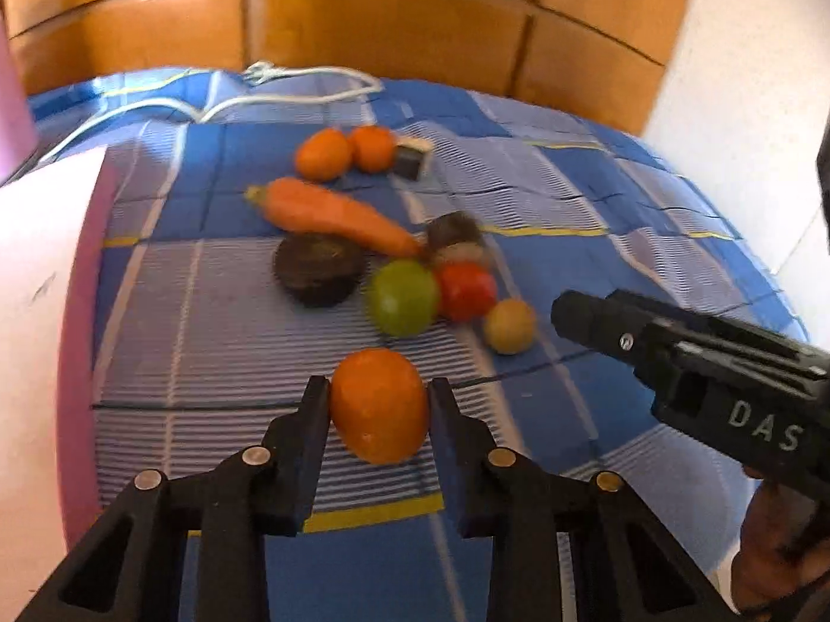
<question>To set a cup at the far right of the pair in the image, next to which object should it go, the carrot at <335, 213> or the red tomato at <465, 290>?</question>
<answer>The red tomato.</answer>
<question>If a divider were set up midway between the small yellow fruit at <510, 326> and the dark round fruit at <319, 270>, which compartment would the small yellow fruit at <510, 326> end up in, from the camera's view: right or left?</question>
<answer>Right.</answer>
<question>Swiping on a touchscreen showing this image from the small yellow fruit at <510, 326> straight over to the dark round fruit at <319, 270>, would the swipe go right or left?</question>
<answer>Left.</answer>
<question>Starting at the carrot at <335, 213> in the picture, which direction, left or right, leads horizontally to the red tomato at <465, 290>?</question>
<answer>Right.</answer>
